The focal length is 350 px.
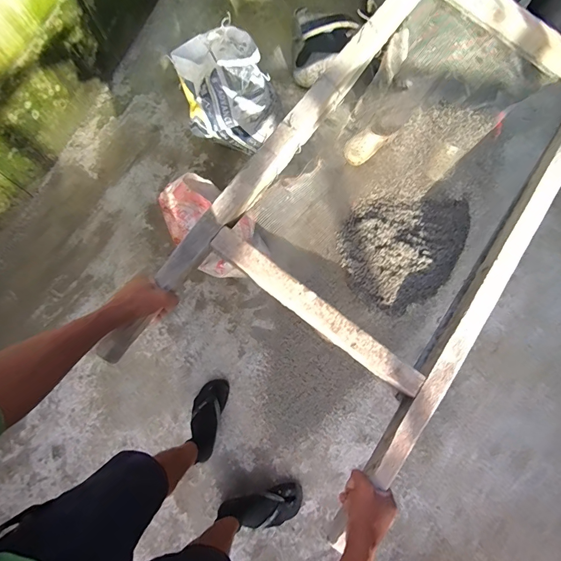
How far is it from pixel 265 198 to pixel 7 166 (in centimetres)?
119.7

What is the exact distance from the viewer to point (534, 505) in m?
1.162

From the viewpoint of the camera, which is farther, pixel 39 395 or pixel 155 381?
pixel 155 381

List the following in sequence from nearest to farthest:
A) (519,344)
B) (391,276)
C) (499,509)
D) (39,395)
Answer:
(39,395) < (391,276) < (499,509) < (519,344)

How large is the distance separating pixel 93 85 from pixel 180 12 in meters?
0.596

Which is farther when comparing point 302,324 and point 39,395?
point 302,324

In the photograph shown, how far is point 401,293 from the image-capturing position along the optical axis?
71.6cm

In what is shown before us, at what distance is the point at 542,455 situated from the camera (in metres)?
1.184

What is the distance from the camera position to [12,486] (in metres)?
1.206

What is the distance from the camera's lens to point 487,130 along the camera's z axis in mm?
822

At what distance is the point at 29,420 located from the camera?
1.261 metres

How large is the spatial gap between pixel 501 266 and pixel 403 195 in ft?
0.860

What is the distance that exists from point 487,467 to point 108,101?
6.970 ft

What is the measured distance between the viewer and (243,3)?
5.733 feet

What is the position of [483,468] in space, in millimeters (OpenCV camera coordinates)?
(689, 635, 1182)

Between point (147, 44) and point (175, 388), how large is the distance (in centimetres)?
162.0

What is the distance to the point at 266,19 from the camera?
179.2 cm

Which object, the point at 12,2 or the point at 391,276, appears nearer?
the point at 391,276

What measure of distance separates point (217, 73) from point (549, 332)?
1.522 metres

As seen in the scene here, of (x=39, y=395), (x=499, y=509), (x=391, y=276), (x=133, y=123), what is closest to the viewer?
(x=39, y=395)

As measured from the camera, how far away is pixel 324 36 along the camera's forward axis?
55.23 inches

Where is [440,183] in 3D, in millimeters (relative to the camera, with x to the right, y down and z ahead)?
(380, -231, 822)

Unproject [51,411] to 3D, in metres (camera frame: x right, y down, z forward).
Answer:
(-0.795, 0.456, 1.263)
